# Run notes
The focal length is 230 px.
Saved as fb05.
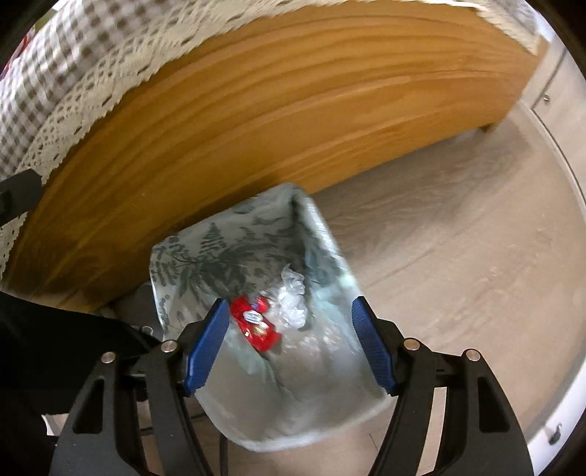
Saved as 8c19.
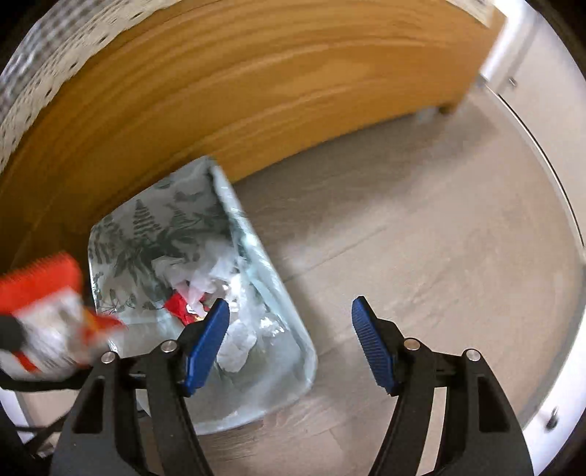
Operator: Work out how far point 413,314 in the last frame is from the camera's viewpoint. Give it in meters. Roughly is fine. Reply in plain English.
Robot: From where the picture was taken, point 413,314 in the last frame is about 0.33 m away.
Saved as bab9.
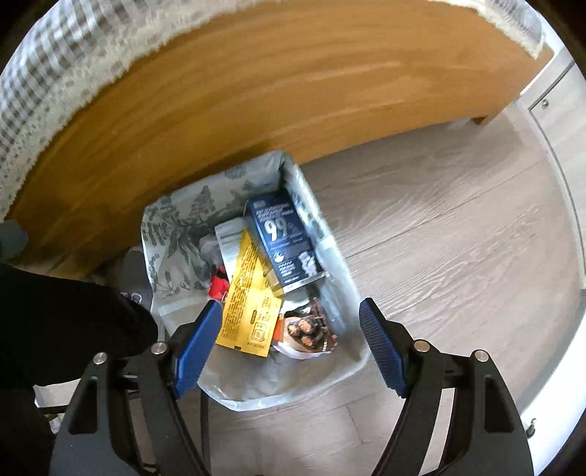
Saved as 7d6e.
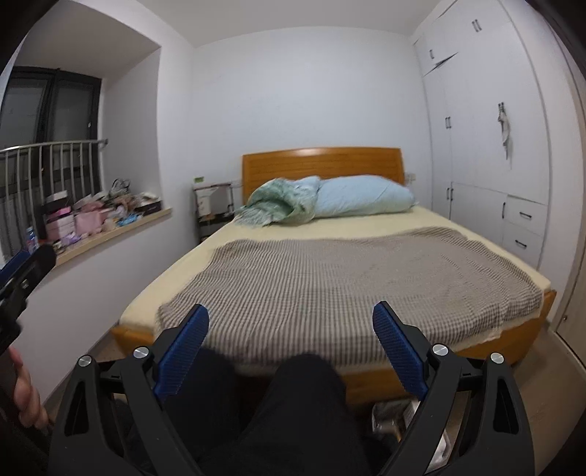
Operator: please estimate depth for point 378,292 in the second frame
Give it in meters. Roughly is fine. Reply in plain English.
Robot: The depth of point 378,292 in the second frame is 0.34 m.
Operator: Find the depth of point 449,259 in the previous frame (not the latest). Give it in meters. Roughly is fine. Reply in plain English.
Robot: From the lens, point 449,259 in the previous frame (not the latest) is about 0.40 m away.
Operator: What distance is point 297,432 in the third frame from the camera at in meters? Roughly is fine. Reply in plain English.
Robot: From where the picture was taken, point 297,432 in the third frame is about 0.37 m away.
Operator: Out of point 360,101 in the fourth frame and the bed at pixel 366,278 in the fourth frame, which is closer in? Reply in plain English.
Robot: Measured from the camera, the closer of point 360,101 in the fourth frame and the bed at pixel 366,278 in the fourth frame is the bed at pixel 366,278 in the fourth frame.
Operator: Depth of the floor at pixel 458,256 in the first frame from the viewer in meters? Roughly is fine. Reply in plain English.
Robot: Along the camera's viewing axis, the floor at pixel 458,256 in the first frame is 0.37 m out.
